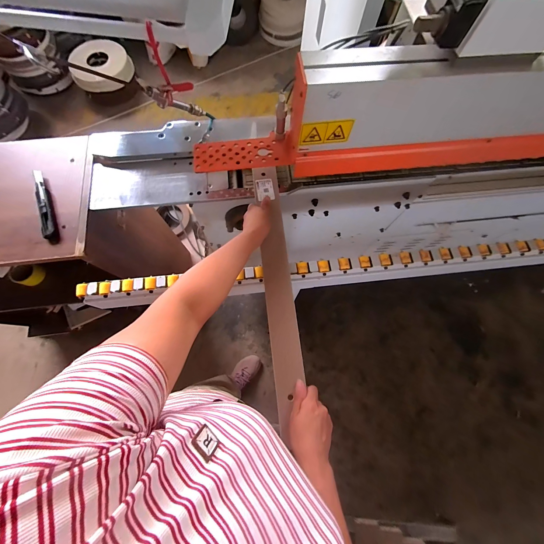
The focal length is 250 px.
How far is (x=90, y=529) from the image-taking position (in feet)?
0.48

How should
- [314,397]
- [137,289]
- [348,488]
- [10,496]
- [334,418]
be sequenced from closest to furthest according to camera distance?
[10,496], [314,397], [137,289], [348,488], [334,418]

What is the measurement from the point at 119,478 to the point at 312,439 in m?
0.33

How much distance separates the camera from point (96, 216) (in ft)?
2.02

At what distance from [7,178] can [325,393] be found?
1568 mm

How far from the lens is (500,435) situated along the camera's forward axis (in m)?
1.33

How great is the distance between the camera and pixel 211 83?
2.10 m

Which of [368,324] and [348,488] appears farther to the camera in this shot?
[368,324]

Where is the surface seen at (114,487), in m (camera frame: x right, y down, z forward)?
(-0.105, 0.144, 0.165)

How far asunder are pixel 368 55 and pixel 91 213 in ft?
2.24

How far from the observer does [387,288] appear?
1555 millimetres

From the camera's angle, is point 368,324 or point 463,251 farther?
point 368,324

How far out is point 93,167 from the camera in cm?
65.7

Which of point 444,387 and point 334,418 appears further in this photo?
point 444,387

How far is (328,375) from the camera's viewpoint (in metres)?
1.42

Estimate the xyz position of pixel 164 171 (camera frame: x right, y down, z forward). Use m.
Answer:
(-0.287, -0.267, 0.657)

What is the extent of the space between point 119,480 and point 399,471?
1.53 meters

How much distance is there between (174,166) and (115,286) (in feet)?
1.12

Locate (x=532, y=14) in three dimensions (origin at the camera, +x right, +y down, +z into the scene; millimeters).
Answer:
(386, -381, 366)

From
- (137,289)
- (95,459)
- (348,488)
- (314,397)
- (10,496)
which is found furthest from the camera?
(348,488)

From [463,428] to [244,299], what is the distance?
1.45 metres

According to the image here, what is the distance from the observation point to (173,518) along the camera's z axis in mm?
177

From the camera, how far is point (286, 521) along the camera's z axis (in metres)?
0.24
